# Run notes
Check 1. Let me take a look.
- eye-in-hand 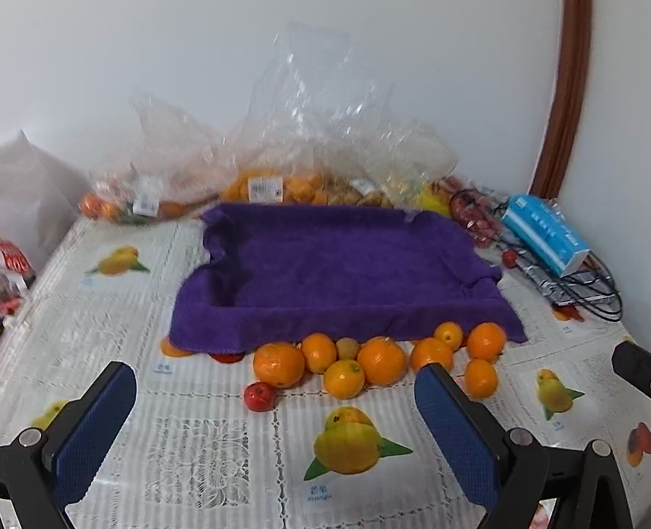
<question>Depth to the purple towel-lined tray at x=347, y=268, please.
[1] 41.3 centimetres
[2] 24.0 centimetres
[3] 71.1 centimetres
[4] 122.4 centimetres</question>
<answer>1</answer>
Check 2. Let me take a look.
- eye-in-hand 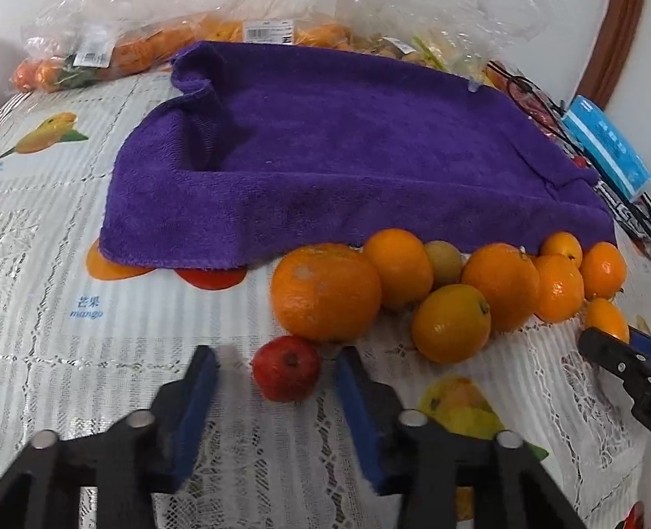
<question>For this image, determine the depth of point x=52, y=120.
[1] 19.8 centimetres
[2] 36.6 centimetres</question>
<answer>1</answer>
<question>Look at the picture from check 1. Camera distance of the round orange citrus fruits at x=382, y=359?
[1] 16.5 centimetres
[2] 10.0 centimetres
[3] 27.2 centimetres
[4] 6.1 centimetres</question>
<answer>3</answer>
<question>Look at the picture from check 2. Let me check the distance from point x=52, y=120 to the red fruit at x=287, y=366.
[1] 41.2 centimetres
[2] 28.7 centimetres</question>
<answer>2</answer>
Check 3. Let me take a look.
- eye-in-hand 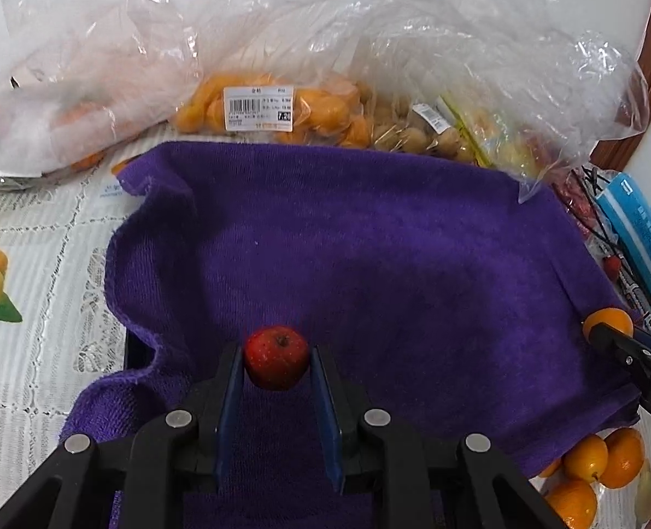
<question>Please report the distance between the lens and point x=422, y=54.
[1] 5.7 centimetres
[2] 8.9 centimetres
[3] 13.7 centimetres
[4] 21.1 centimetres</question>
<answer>4</answer>
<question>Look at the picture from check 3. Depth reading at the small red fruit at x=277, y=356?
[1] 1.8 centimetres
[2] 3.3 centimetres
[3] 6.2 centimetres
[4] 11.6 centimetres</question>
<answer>4</answer>
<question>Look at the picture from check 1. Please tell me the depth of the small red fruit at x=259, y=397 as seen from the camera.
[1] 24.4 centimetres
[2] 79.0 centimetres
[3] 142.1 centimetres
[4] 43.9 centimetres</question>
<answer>1</answer>
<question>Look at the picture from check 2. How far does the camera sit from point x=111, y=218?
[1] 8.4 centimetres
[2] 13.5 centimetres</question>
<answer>2</answer>
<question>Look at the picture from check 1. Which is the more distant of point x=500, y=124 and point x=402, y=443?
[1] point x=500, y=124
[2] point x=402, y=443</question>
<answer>1</answer>
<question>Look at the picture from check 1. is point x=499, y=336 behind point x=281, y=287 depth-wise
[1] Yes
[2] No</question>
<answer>2</answer>
